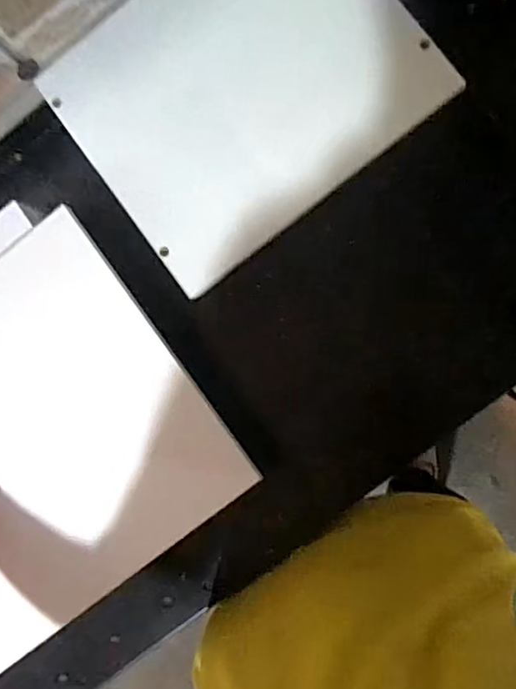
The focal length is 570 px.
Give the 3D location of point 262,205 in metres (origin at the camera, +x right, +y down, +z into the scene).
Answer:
(0.007, -0.154, 0.639)

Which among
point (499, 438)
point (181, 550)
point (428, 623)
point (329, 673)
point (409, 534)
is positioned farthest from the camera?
point (499, 438)

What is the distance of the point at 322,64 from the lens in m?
0.61

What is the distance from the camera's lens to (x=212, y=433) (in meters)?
0.57

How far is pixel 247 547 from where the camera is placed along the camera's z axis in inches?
25.68

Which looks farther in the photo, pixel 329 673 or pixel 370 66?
pixel 370 66

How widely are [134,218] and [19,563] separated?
1.276 ft

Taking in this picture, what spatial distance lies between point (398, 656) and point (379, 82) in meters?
0.54

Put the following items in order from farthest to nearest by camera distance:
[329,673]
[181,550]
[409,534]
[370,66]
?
[181,550] → [370,66] → [409,534] → [329,673]

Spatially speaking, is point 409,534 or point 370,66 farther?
point 370,66

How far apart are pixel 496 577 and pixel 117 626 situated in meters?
0.43

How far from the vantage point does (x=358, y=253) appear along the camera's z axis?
64.4 cm

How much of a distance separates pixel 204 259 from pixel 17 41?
0.912ft

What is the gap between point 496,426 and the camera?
1362mm

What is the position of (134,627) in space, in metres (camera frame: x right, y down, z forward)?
(-0.141, 0.329, 0.658)

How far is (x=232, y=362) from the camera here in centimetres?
65.9

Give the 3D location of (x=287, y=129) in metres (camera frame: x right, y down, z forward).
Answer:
(0.034, -0.232, 0.624)

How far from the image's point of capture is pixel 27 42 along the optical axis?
613 millimetres

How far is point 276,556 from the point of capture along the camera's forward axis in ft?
2.12

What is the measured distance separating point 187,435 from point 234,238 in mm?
227

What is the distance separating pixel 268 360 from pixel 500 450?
3.115ft

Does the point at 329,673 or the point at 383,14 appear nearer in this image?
the point at 329,673

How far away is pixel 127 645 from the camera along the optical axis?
655 millimetres
